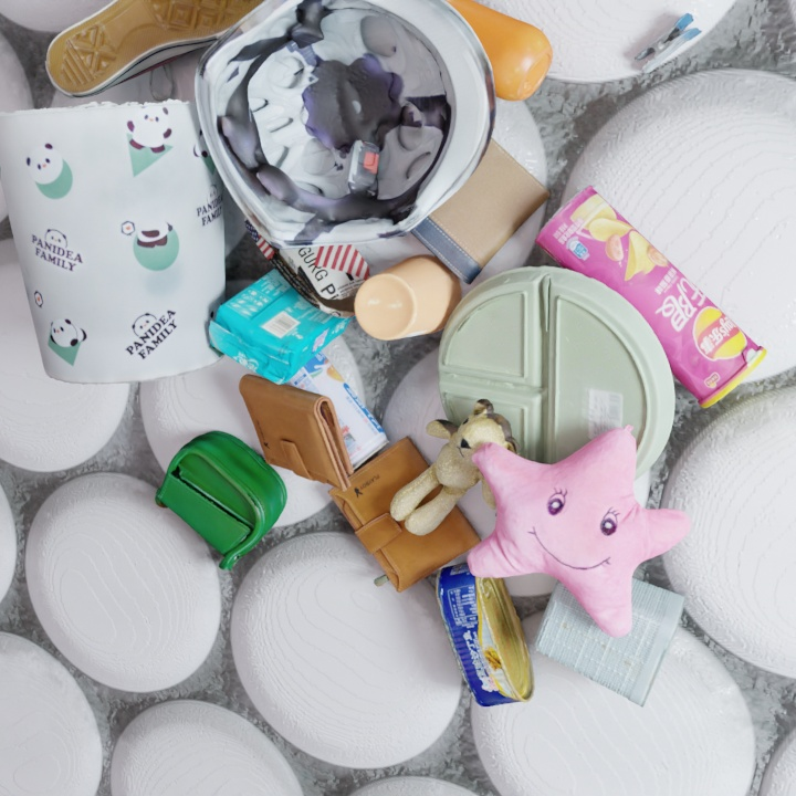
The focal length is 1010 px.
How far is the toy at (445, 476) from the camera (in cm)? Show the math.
Opposite edges: (486, 399), (421, 536)
Actual size: about 14.4 cm
Size in pixels = sqrt((486 - 421)^2 + (536 - 399)^2) = 152 px
Depth = focal length * actual size / size in pixels = 1010 * 14.4 / 152 = 95.7 cm
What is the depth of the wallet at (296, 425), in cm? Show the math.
Opposite edges: (242, 376), (347, 490)
Actual size: about 15.6 cm
Size in pixels = sqrt((347 - 242)^2 + (490 - 376)^2) = 155 px
Depth = focal length * actual size / size in pixels = 1010 * 15.6 / 155 = 101.7 cm
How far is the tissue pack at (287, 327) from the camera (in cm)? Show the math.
Opposite edges: (227, 299), (314, 356)
Actual size: about 10.1 cm
Size in pixels = sqrt((314 - 227)^2 + (356 - 299)^2) = 104 px
Depth = focal length * actual size / size in pixels = 1010 * 10.1 / 104 = 98.1 cm
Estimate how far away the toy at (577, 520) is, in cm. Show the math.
Opposite edges: (483, 539), (682, 539)
Actual size: about 17.4 cm
Size in pixels = 682 - 483 = 199 px
Depth = focal length * actual size / size in pixels = 1010 * 17.4 / 199 = 88.3 cm
